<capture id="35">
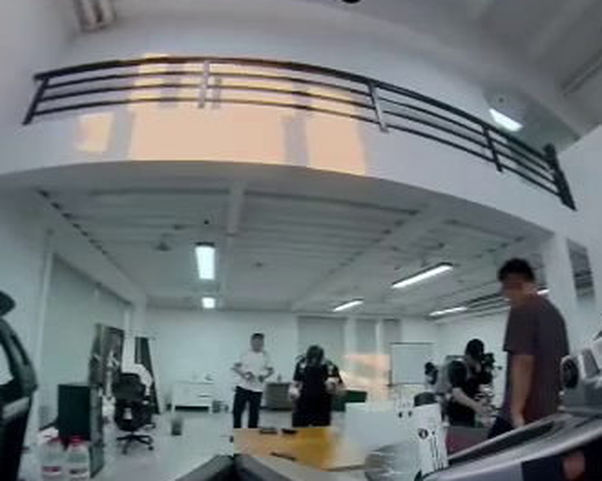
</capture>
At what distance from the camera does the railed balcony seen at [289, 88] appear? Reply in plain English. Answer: 2.56 m from the camera.
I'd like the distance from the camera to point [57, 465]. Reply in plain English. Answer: Its depth is about 1.39 m.
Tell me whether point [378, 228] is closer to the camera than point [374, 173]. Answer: No.
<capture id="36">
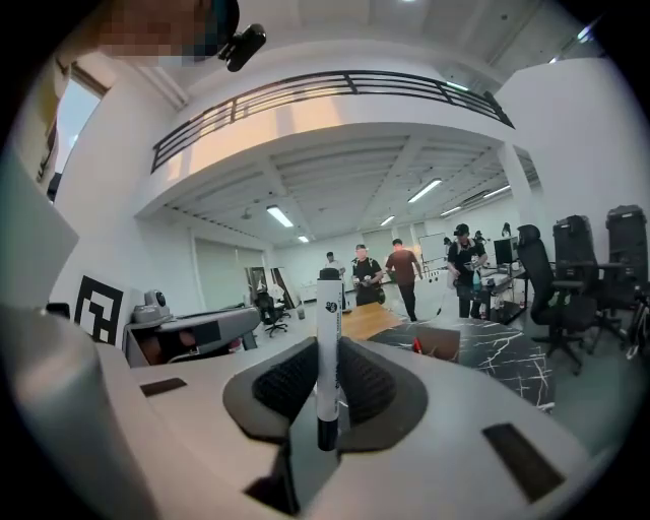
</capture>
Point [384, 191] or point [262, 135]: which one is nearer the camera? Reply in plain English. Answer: Should be point [262, 135].
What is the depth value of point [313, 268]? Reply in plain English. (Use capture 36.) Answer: Its depth is about 6.08 m.
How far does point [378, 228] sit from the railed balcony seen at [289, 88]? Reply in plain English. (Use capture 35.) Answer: The distance is about 1.92 m.
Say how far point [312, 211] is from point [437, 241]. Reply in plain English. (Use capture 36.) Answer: Somewhere around 4.69 m.
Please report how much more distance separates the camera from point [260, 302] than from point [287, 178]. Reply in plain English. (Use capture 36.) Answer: My estimate is 1.47 m.
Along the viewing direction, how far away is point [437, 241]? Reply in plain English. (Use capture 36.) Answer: It's 5.06 m away.
